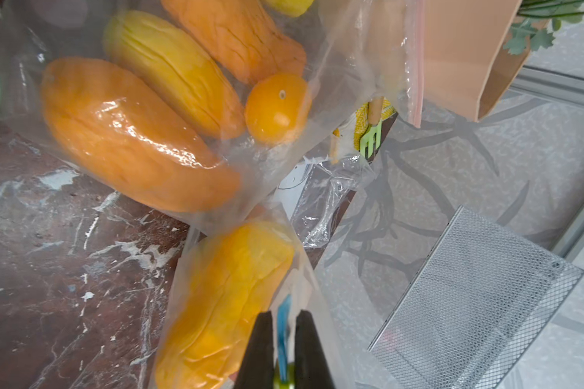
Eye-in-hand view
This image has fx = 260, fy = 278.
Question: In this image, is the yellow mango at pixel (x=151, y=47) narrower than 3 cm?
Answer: no

